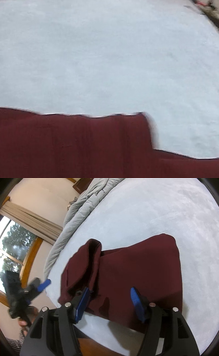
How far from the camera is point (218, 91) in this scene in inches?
21.06

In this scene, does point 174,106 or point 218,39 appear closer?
point 174,106

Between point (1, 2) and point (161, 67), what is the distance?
590mm

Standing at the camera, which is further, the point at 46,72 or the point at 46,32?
the point at 46,32

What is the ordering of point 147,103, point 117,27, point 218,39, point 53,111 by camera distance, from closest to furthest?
1. point 53,111
2. point 147,103
3. point 117,27
4. point 218,39

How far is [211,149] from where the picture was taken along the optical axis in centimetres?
35.2

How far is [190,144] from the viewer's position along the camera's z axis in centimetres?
34.9

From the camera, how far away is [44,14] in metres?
0.598

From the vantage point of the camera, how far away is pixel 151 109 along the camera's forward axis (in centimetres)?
39.1

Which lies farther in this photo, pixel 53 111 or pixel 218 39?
pixel 218 39

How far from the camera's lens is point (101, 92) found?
1.278ft

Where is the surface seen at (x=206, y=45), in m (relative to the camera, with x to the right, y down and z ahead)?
(0.420, -0.209, 0.825)

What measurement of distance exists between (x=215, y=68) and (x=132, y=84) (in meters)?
0.406

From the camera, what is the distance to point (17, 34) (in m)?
0.475

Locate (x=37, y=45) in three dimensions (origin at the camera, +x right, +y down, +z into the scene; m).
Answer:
(-0.168, -0.106, 0.456)

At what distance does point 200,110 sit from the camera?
435 millimetres

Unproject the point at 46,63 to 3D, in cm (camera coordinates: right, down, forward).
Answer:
(-13.0, -5.5, 41.1)

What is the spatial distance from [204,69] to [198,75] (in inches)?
2.69

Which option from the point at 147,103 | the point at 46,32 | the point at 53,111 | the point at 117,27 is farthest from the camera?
the point at 117,27

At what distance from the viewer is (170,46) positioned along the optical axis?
658 mm

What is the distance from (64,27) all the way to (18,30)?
0.131 meters

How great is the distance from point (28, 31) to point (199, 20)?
3.556ft

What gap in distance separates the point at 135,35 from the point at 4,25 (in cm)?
39.7
